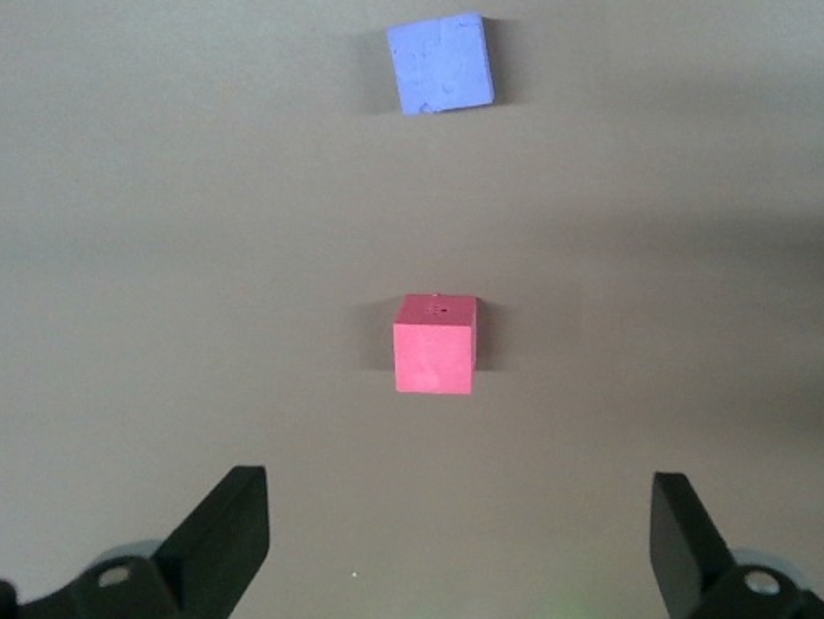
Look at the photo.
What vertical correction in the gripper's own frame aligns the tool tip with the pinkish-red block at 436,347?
Move 3.2 centimetres down.

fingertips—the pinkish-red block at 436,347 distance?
I'd put it at 34.1 centimetres.

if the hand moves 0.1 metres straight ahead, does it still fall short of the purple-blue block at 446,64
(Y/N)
Y

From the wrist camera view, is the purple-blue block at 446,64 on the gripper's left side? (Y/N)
Y

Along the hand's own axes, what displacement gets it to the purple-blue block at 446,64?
It's 2.7 centimetres left, 17.0 centimetres up and 28.5 centimetres forward in the gripper's frame.

